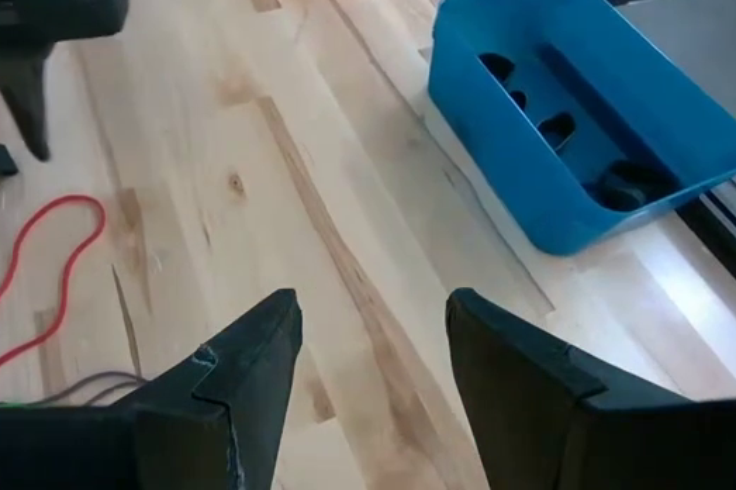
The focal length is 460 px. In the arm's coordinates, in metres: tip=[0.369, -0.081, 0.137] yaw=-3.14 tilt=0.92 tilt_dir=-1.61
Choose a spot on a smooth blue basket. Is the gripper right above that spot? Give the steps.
Smooth blue basket: pixel (590, 73)
Going straight down, the gripper lands at: (342, 420)
Gap right in the image ≈ 0.188 m
Gap up in the image ≈ 0.244 m
Image right, in the arm's axes = (cos(yaw), sin(yaw)) = (cos(-3.14), sin(-3.14)) = (-1.000, -0.002)
Image up, in the arm's axes = (-sin(yaw), cos(yaw)) = (0.002, -1.000)
Move = gap right * image right + gap up * image up = 0.188 * (-1.000, -0.002) + 0.244 * (0.002, -1.000) = (-0.188, -0.244) m
New position = tip + move = (0.369, -0.081) + (-0.188, -0.244) = (0.181, -0.325) m
Distance to move = sqrt((-0.188)^2 + (-0.244)^2) = 0.308 m
Lined up (within 0.02 m)? 0.308 >= 0.02, so no
